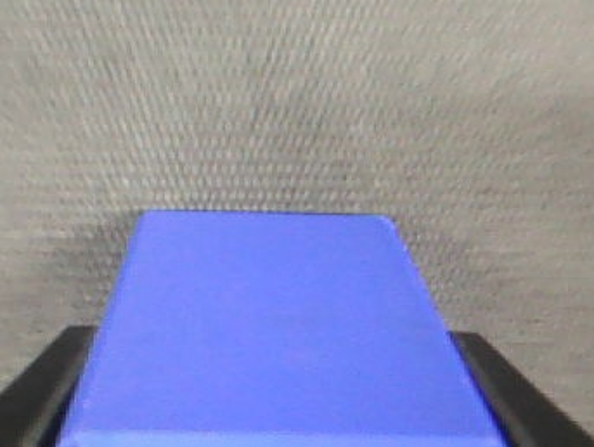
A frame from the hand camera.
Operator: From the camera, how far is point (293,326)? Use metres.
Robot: ~0.108 m
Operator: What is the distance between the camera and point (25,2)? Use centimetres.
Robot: ~15.7 cm
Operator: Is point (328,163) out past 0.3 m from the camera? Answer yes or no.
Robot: no
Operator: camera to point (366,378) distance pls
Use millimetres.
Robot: ~96 mm
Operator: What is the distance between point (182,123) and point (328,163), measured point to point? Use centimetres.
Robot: ~3.0 cm
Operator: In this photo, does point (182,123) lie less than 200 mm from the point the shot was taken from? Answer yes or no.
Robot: yes
